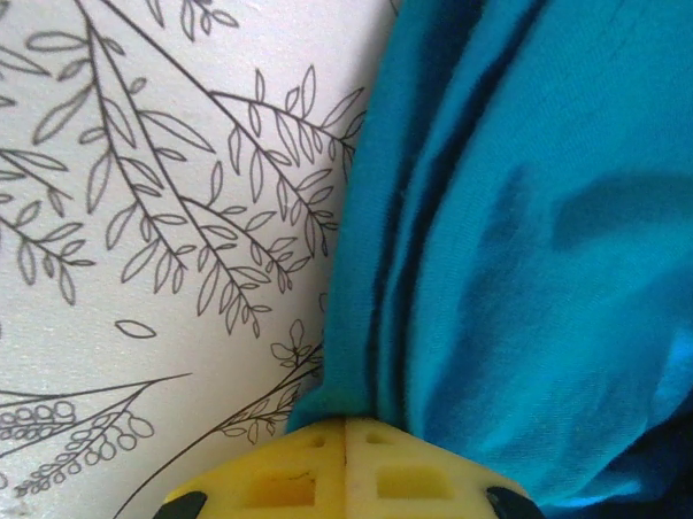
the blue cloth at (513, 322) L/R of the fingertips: Right
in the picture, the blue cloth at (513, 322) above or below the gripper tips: Above
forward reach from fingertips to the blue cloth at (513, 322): 1.1 cm
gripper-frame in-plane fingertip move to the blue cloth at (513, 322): 3.5 cm to the right, then 2.2 cm up
